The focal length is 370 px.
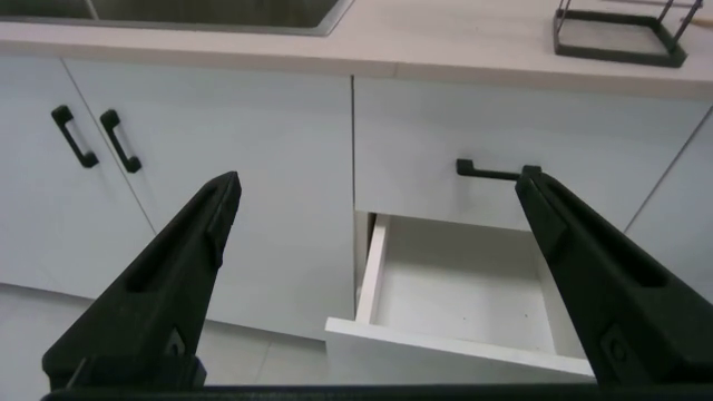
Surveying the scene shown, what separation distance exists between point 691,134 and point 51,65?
0.78 metres

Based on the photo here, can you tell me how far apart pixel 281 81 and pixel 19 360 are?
1059mm

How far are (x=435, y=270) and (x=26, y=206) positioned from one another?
803 millimetres

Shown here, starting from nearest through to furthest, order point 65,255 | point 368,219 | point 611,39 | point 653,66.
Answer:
point 653,66
point 611,39
point 368,219
point 65,255

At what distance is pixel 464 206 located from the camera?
20.26 inches

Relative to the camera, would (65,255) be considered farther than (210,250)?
Yes

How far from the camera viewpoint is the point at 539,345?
1.908ft

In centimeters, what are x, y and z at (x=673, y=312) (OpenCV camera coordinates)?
(6.4, 2.1, 7.3)

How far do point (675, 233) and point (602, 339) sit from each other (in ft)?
1.79

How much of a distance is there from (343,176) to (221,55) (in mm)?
215

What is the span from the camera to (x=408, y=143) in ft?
1.52

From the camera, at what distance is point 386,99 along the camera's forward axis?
429 millimetres

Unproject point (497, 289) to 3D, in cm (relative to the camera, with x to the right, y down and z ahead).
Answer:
(25.8, 14.8, 65.7)

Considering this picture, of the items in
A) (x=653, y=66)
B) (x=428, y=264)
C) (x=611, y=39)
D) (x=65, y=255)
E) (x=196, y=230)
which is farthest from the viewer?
(x=65, y=255)

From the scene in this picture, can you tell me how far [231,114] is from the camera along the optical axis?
0.48m

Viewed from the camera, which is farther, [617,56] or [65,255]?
[65,255]

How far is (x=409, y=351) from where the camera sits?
40.9 centimetres

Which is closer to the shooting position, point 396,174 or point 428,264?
point 396,174

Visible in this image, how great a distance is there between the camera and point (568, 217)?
0.10 m

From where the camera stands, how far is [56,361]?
0.06 m

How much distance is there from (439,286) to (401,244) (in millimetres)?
114

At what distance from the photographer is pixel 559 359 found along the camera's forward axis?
39.4 cm

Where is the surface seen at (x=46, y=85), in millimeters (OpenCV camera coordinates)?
(-430, -171, 507)
